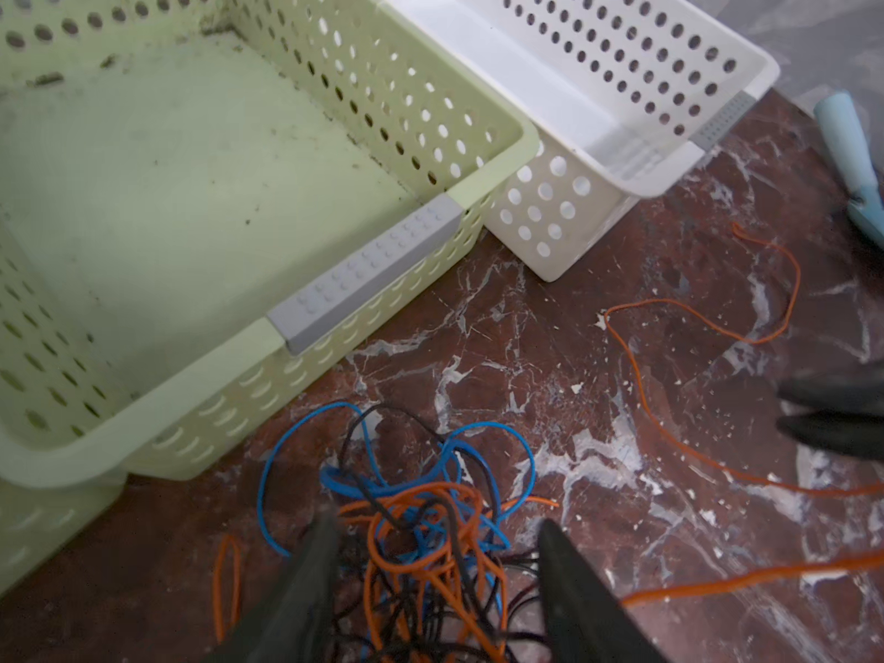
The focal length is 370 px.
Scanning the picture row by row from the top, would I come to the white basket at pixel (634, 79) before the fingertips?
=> yes
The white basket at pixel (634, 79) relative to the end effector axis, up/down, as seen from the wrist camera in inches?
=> up 4.8
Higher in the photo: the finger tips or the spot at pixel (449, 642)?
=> the finger tips
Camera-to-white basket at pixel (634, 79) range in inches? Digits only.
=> 12.2
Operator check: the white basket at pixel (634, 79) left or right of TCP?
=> right
